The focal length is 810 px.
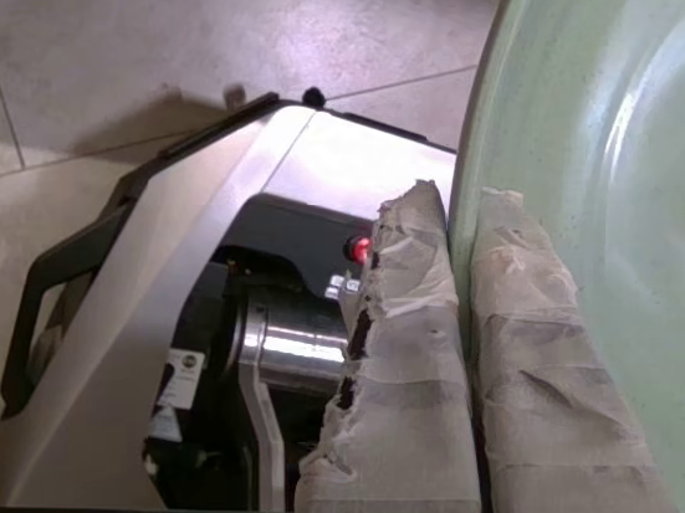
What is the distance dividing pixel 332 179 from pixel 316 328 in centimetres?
14.6

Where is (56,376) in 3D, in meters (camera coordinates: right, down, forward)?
(-0.257, 0.109, 0.741)

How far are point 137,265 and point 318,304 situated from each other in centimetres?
17.7

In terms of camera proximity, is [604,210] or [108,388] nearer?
[604,210]

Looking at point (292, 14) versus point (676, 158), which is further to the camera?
point (292, 14)

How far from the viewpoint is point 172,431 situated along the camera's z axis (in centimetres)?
79.2

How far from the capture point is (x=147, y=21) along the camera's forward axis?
91.6 cm

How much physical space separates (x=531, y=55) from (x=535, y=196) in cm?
2.5

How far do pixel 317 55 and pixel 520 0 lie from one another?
34.71 inches

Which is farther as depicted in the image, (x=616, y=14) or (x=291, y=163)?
(x=291, y=163)

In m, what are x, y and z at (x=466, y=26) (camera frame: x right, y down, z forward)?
(0.161, -0.294, 1.023)

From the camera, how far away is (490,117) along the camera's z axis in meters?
0.130

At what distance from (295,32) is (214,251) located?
34.5 centimetres

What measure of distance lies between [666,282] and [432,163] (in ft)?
2.138

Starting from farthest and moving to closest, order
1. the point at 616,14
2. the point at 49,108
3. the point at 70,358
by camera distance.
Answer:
the point at 49,108
the point at 70,358
the point at 616,14

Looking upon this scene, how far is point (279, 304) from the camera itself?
785mm

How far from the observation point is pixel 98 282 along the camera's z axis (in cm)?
73.8

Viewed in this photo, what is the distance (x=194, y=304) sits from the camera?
76.9 centimetres

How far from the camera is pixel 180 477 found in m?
0.808

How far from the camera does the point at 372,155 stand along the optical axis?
30.60 inches

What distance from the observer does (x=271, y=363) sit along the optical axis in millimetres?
776

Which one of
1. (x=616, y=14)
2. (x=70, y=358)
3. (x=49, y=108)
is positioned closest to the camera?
(x=616, y=14)

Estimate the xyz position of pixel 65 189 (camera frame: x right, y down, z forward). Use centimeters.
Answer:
(-31.1, -7.6, 92.9)
